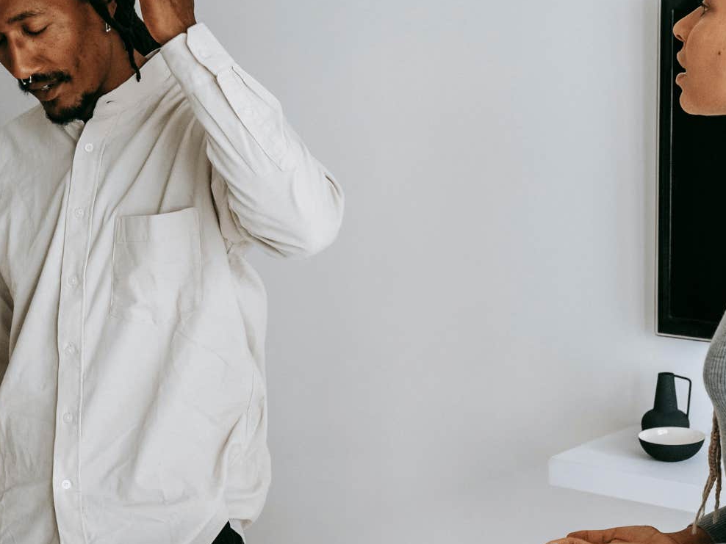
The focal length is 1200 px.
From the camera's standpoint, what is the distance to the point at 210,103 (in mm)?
1292

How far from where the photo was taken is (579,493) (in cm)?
237

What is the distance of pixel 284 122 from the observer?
1.33m

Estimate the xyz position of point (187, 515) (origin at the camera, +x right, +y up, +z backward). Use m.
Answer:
(-0.22, -0.30, -1.49)

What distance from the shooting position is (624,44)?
2247mm

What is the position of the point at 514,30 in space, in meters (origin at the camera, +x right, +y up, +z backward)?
(0.30, 0.48, -2.41)

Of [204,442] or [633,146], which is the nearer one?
[204,442]

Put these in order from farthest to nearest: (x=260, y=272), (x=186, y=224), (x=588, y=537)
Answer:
(x=260, y=272)
(x=186, y=224)
(x=588, y=537)

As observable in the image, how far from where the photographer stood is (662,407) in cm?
214

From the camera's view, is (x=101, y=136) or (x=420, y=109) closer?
(x=101, y=136)

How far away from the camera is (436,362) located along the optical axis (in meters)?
2.62

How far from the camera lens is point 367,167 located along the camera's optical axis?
269 cm

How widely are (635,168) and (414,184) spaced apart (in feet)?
1.76

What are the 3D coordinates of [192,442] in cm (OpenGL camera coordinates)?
(-21, -21, -150)

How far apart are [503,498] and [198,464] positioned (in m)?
1.15

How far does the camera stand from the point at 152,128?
1555 millimetres

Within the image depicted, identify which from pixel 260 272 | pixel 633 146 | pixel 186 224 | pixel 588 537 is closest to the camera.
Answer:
pixel 588 537

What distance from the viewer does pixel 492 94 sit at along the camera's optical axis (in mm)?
2456

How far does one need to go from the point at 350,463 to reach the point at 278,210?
155 centimetres

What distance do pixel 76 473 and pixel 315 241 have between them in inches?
16.5

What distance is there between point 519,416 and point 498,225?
0.40m

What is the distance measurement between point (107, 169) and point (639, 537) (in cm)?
82

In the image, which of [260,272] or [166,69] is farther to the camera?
[260,272]
